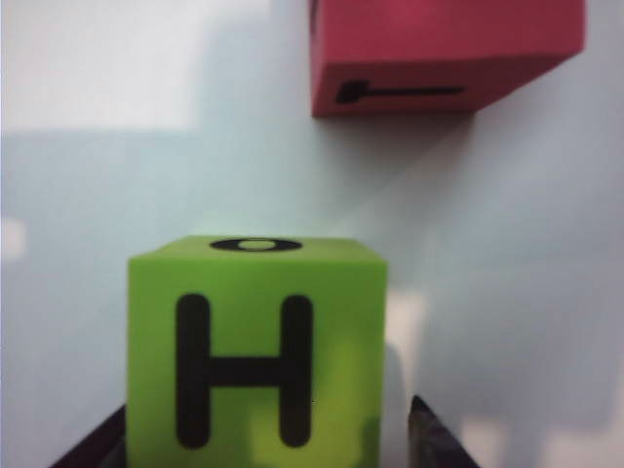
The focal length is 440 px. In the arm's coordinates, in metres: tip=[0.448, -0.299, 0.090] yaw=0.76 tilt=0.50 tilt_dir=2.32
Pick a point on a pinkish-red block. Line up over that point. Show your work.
Pinkish-red block: pixel (443, 53)
Going straight down, the gripper lands at: (277, 412)
Gap right in the picture ≈ 0.030 m
Gap up in the picture ≈ 0.072 m
Picture right, in the arm's axes = (cos(yaw), sin(yaw)) = (cos(0.76), sin(0.76)) = (0.725, 0.689)
Picture up, in the arm's axes = (-sin(yaw), cos(yaw)) = (-0.689, 0.725)
Move = gap right × picture right + gap up × picture up = 0.030 × (0.725, 0.689) + 0.072 × (-0.689, 0.725) = (-0.028, 0.073) m
Goal = tip + move = (0.448, -0.299) + (-0.028, 0.073) = (0.420, -0.226) m
Length of the move = √((-0.028)² + 0.073²) = 0.078 m
Lined up before the move (within 0.02 m)? 0.078 ≥ 0.02, so no
